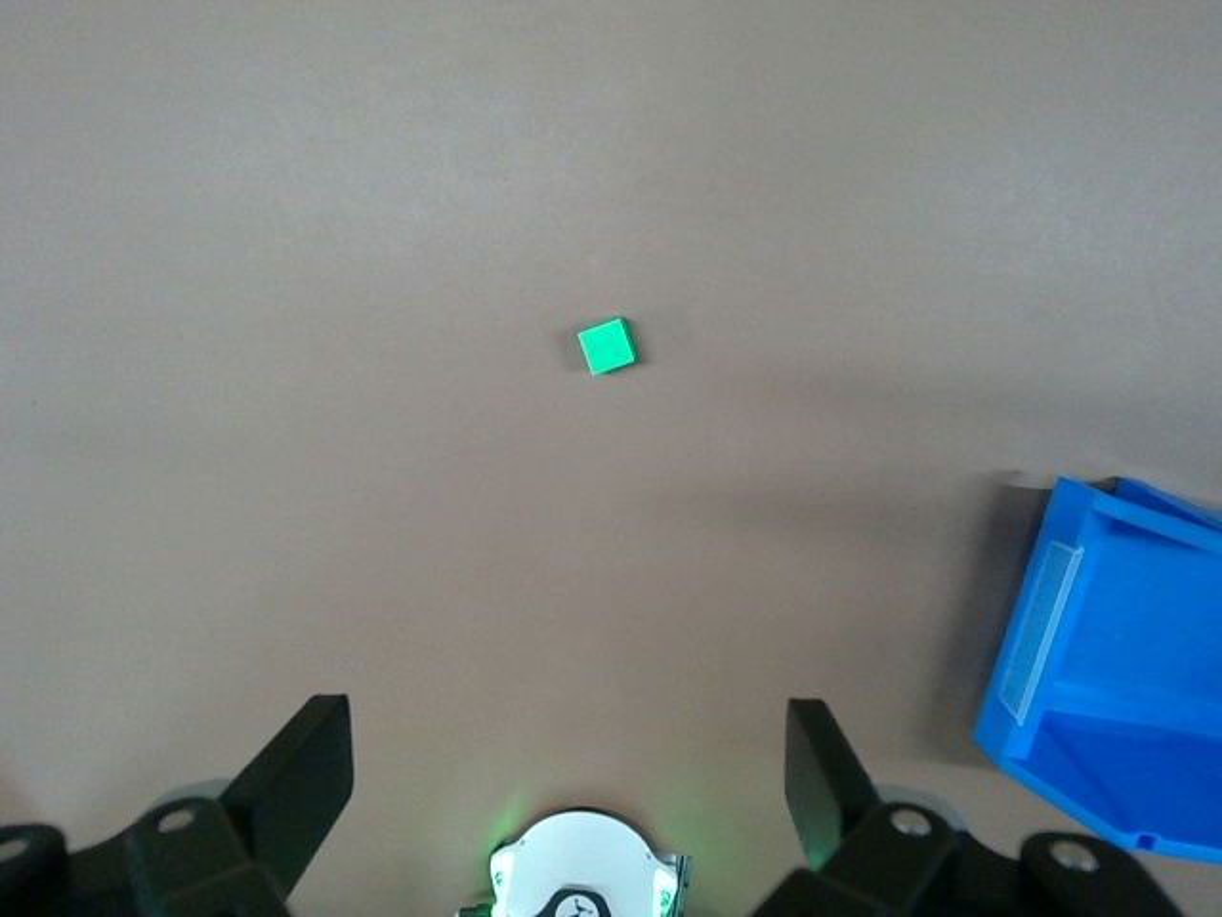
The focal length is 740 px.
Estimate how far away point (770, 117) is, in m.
0.540
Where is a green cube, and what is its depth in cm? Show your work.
Pixel: (606, 346)
Opposite edges: (583, 356), (631, 338)
Apparent span = sqrt((631 - 583)^2 + (356 - 338)^2) = 51 px
Real span: about 4.0 cm
Depth = focal length * real span / apparent span = 740 * 4.0 / 51 = 58.0 cm
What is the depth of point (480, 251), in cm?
57.7
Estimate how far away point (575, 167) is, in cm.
55.7
